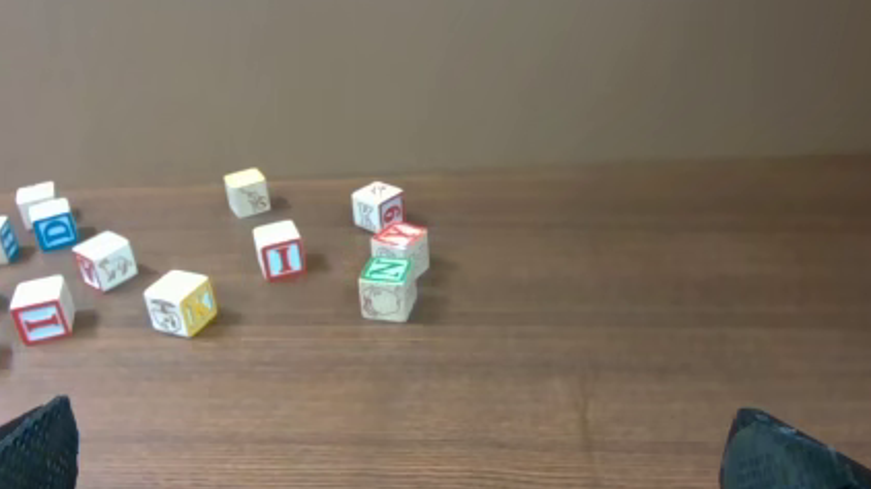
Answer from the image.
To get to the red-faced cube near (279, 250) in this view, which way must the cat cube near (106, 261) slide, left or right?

Right.

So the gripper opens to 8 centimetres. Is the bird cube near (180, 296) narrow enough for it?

Yes.

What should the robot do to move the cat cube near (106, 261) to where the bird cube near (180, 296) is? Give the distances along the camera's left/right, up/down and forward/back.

Right 7 centimetres; down 2 centimetres; back 6 centimetres.

